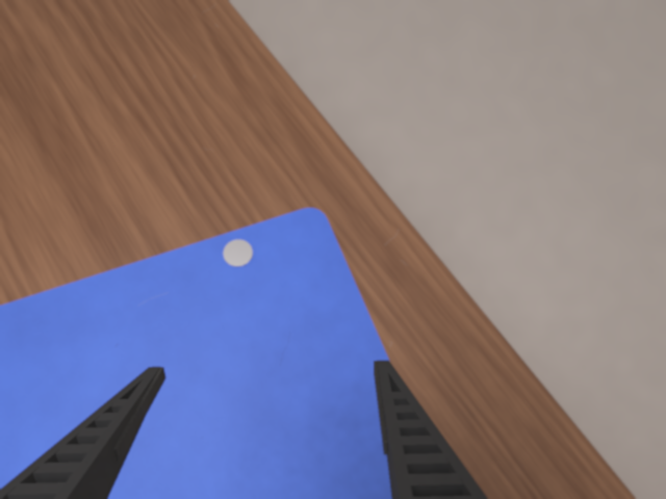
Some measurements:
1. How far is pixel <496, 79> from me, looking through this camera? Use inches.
The depth is 53.9 in.
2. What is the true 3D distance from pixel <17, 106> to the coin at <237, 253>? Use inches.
Around 9.5 in.
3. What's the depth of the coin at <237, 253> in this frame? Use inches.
14.3 in from the camera.
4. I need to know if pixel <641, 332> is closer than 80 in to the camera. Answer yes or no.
yes
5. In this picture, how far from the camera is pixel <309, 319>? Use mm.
Looks like 350 mm.
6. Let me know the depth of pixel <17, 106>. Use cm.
Pixel <17, 106> sits about 39.9 cm away.
